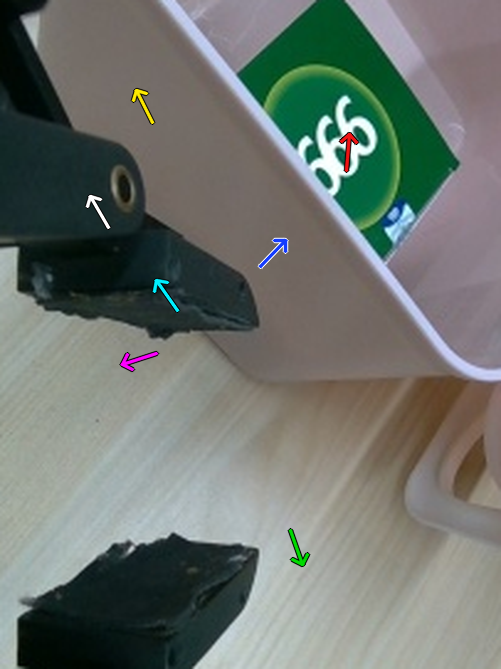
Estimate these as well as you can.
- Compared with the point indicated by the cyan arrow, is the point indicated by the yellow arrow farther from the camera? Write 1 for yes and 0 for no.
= 1
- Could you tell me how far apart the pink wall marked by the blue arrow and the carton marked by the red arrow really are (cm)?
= 6.7
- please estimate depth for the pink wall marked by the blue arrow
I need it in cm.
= 13.7
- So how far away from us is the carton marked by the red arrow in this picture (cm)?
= 18.4
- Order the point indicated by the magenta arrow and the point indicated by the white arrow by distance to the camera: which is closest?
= point indicated by the white arrow
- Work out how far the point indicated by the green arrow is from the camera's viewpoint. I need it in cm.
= 24.3
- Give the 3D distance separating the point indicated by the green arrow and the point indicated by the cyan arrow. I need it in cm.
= 20.9
